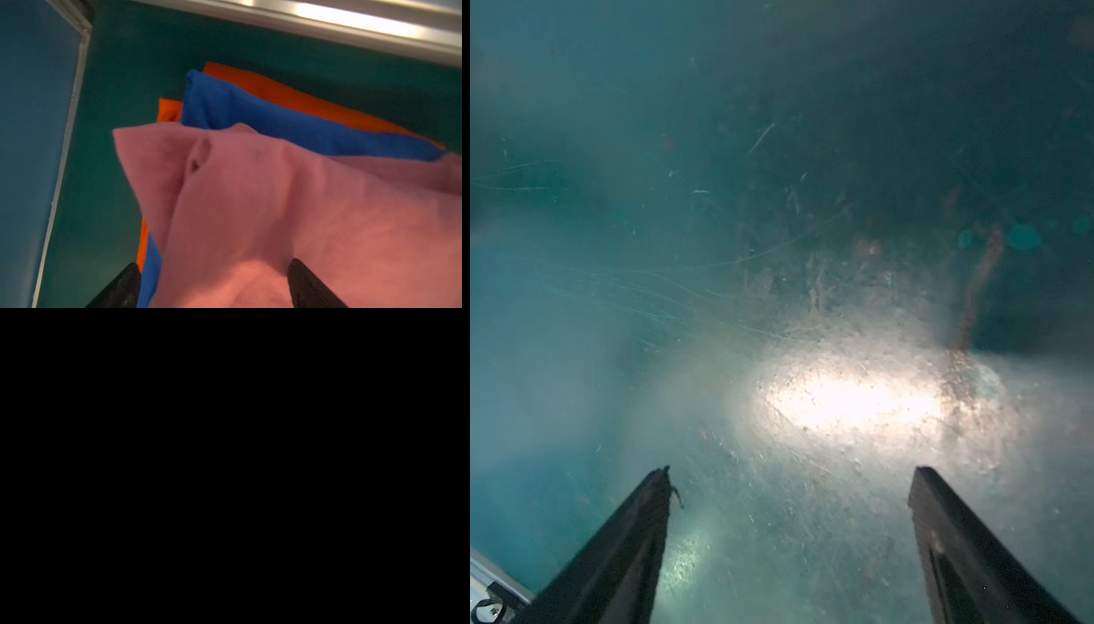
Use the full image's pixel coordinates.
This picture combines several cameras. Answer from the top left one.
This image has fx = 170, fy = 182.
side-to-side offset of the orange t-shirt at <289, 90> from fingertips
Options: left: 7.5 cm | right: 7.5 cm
right: 7.5 cm
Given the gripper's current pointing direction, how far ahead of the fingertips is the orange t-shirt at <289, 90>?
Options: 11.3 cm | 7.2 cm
11.3 cm
